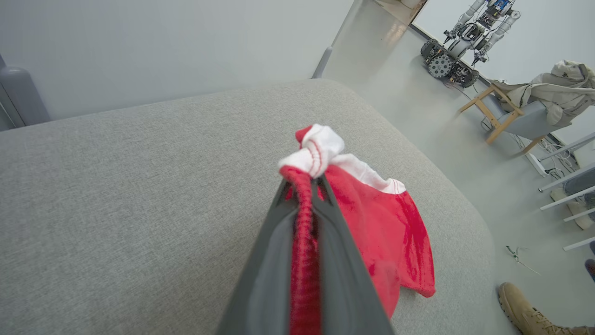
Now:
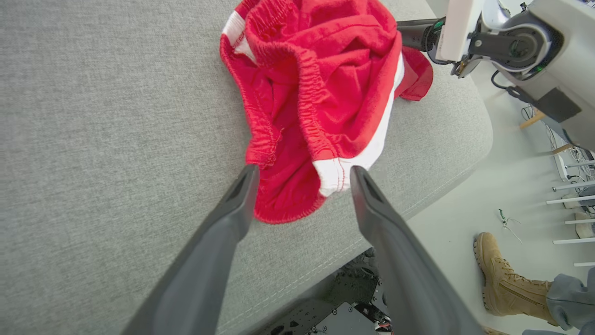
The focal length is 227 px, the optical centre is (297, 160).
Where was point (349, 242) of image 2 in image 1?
out of view
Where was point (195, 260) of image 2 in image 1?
moved
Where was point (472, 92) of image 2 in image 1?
[460, 208]
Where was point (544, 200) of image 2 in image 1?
[537, 207]
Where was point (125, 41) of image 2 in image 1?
out of view
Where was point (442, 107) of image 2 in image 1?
[447, 274]
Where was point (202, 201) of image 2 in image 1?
out of view
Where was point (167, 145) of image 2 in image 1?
out of view
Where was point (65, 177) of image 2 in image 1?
out of view
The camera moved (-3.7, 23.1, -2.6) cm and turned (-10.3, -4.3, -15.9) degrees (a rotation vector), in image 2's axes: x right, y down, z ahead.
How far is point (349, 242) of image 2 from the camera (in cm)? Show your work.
In image 1: out of view, so can't triangulate
Estimated depth ≈ 20.2 cm
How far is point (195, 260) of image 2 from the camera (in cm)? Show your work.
In image 1: it moved, so can't triangulate
Estimated depth ≈ 6.2 cm
